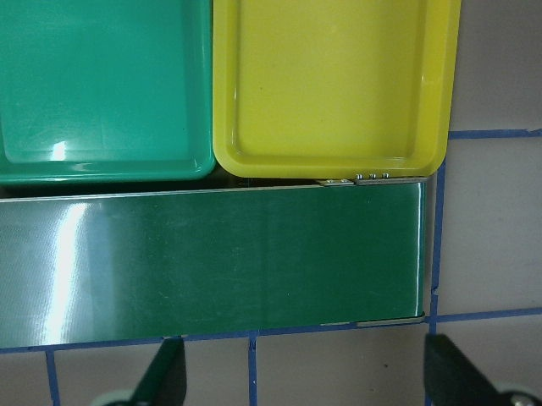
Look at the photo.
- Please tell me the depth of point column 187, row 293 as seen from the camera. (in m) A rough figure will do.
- Somewhere near 0.40 metres.
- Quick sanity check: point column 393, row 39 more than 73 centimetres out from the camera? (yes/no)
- No.
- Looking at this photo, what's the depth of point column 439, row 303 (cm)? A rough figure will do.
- Depth: 51 centimetres.
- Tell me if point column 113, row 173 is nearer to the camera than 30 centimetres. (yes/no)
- No.
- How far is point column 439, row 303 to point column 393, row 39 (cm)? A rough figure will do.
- Best guess: 33 centimetres.
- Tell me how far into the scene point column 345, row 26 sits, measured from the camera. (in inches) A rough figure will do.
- The depth is 17 inches.
